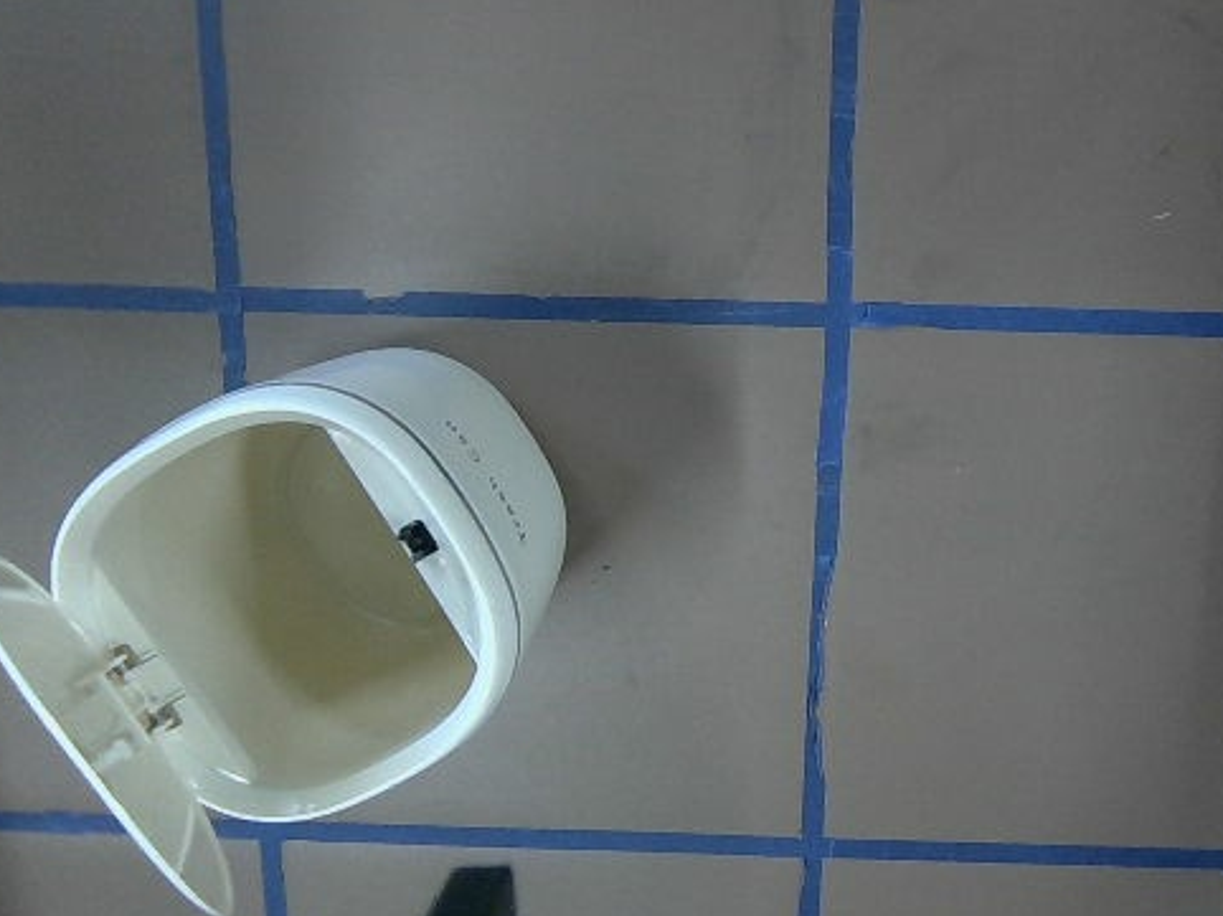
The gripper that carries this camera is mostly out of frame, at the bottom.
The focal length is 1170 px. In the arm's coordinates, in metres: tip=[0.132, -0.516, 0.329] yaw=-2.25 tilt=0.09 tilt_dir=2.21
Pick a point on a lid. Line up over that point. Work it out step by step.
Lid: pixel (72, 681)
Spot straight below the gripper: (828, 462)
Error right in the picture ≈ -0.224 m
Error up in the picture ≈ -0.036 m
Picture right, in the arm's axes = (cos(yaw), sin(yaw)) = (cos(-2.25), sin(-2.25)) = (-0.628, -0.778)
Picture up, in the arm's axes = (-sin(yaw), cos(yaw)) = (0.778, -0.628)
Move = error right * picture right + error up * picture up = -0.224 * (-0.628, -0.778) + (-0.036) * (0.778, -0.628) = (0.113, 0.197) m
New position = tip + move = (0.132, -0.516) + (0.113, 0.197) = (0.245, -0.319) m
Distance to move = sqrt(0.113^2 + 0.197^2) = 0.227 m
Already lined up (within 0.02 m)? 0.227 >= 0.02, so no
